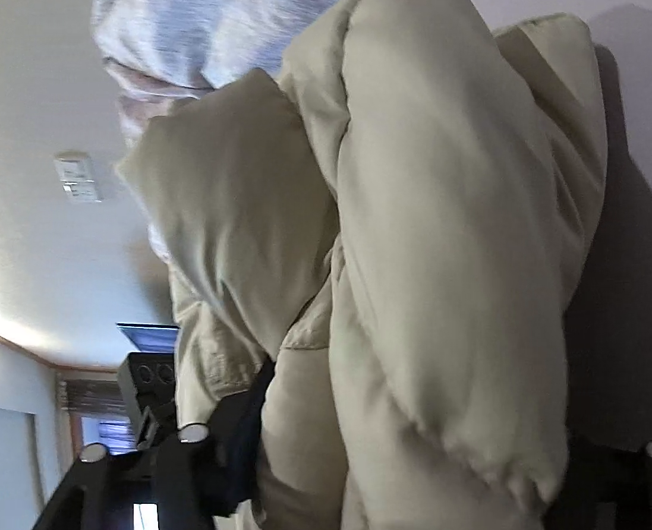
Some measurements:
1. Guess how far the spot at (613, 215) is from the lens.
3.5 inches
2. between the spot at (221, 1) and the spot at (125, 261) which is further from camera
the spot at (125, 261)
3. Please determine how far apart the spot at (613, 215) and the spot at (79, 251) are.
47.8 inches
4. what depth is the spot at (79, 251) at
37.4 inches
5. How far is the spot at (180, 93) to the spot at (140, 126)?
4.4 inches
